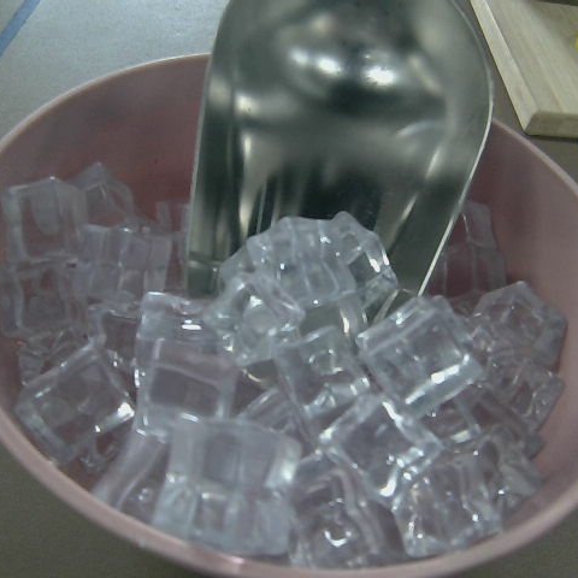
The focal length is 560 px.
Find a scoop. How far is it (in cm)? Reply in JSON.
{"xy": [346, 105], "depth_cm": 20.8}
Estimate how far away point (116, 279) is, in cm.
19.5
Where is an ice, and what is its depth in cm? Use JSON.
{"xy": [223, 500], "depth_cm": 14.4}
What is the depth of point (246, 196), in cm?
20.9
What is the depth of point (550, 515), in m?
0.132
